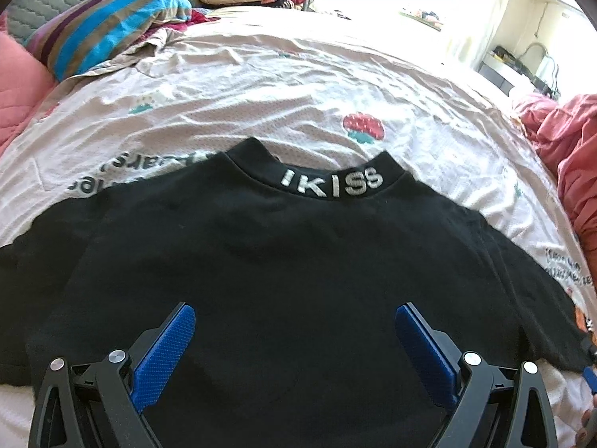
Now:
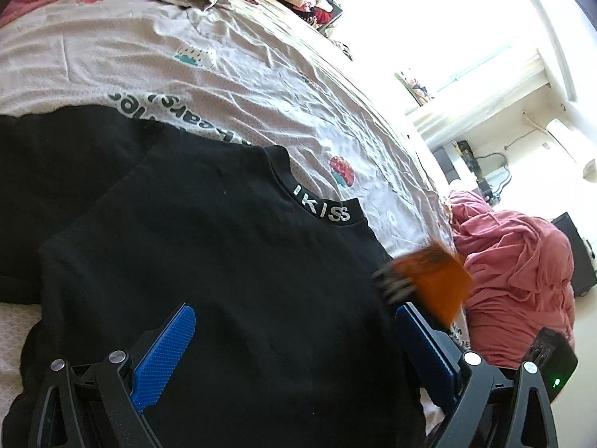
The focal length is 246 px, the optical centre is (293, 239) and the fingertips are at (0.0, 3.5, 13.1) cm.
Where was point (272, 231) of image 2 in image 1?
[253, 245]
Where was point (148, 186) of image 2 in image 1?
[102, 256]
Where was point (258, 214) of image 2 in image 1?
[229, 232]
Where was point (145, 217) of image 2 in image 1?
[102, 288]
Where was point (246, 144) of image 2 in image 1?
[211, 156]
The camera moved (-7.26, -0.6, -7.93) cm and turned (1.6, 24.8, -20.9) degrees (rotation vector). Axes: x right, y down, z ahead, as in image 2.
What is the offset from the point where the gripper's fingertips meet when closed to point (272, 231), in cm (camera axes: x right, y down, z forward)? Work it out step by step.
Match in image 1: (253, 245)
Lens distortion: small
With the camera's turn undone = (253, 245) rotated by (-1.6, -24.8, 20.9) degrees = (129, 214)
Shift in x = 129 − 272 = -143 px
Pixels from centre = 129 − 293 = -164 px
Depth = (focal length × move right − pixels from centre × move ahead) ÷ shift = (246 × (-7.26) − (-164) × (-7.93)) ÷ (-143) = (-1785.96 − 1300.52) ÷ (-143) = -3086.48 ÷ (-143) = 21.6 cm
Right of the camera = (x − centre x) × depth ÷ focal length = (272 − 293) × 21.6 ÷ 246 = -1.8 cm
Down from the camera = (y − centre y) × depth ÷ focal length = (231 − 239) × 21.6 ÷ 246 = -0.7 cm
Offset = (right, down, depth) − fingertips = (-1.8, -0.7, 21.6) − (0.0, 3.5, 13.1) = (-1.8, -4.2, 8.5) cm
Would closing now pinch that exact spot? no
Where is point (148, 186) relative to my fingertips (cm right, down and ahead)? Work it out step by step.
Match in image 1: (102, 256)
Lens distortion: too large to triangulate
Depth by eye ≈ 14.6 cm
Right of the camera ≈ -10.0 cm
Down from the camera ≈ -3.7 cm
Offset = (right, down, depth) − fingertips = (-10.0, -3.7, 14.6) − (0.0, 3.5, 13.1) = (-10.0, -7.2, 1.5) cm
Would closing now pinch that exact spot? no
